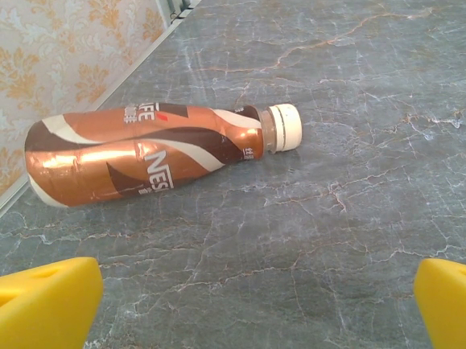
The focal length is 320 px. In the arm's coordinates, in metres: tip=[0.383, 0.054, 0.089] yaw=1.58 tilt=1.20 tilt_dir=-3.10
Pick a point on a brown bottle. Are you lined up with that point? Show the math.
Brown bottle: at (146, 148)
Spot straight below the gripper: (273, 340)
Offset right in the picture ≈ -0.066 m
Offset up in the picture ≈ 0.087 m
Picture right, in the arm's axes = (cos(yaw), sin(yaw)) = (cos(1.58), sin(1.58)) = (-0.009, 1.000)
Picture up, in the arm's axes = (-sin(yaw), cos(yaw)) = (-1.000, -0.009)
Move = offset right * picture right + offset up * picture up = -0.066 * (-0.009, 1.000) + 0.087 * (-1.000, -0.009) = (-0.086, -0.067) m
Goal = tip + move = (0.383, 0.054) + (-0.086, -0.067) = (0.297, -0.013) m
Length of the move = sqrt((-0.086)^2 + (-0.067)^2) = 0.109 m
Lined up (within 0.02 m)? 0.109 >= 0.02, so no
